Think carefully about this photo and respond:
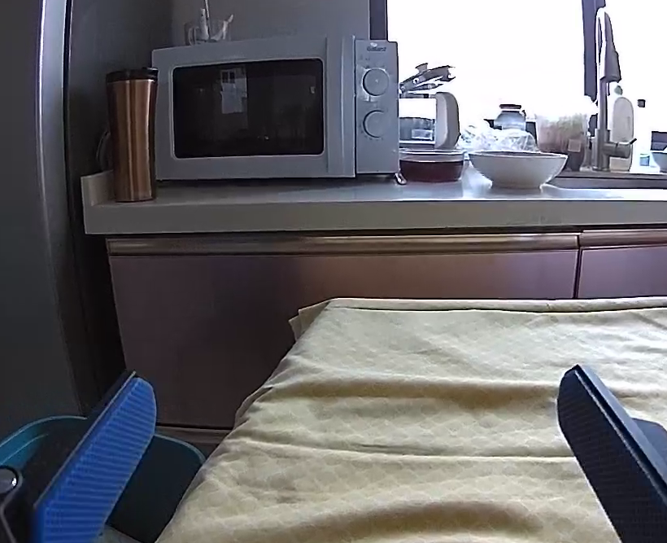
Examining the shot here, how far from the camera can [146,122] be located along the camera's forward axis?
699mm

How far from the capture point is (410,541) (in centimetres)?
20.9

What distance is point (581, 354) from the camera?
384 millimetres

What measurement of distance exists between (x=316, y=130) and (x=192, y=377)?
450 millimetres

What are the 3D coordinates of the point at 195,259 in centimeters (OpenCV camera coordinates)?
(-19.6, -1.6, 69.7)

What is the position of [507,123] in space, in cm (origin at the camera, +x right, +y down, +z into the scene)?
(45.0, -37.8, 119.8)

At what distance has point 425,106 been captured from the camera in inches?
45.10

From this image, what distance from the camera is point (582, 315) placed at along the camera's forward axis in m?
0.46

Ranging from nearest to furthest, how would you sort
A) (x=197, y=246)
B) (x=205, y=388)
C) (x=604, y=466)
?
(x=604, y=466) < (x=197, y=246) < (x=205, y=388)

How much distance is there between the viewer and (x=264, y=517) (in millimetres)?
225

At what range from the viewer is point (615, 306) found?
0.46 m

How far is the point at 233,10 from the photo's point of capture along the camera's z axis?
110.3cm

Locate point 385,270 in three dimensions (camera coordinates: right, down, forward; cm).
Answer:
(7.4, -0.1, 70.3)

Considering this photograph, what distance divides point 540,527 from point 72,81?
75.9 cm

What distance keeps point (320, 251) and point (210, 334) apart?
209mm

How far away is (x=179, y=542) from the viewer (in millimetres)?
205

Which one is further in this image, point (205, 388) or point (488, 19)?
point (488, 19)

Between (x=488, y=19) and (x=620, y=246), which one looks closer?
(x=620, y=246)

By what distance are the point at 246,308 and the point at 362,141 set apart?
13.99 inches

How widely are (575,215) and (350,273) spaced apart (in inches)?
13.75

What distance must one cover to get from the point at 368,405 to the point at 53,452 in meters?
0.27

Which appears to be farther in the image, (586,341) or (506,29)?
(506,29)

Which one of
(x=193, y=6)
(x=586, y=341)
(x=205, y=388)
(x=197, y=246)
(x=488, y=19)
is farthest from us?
(x=488, y=19)
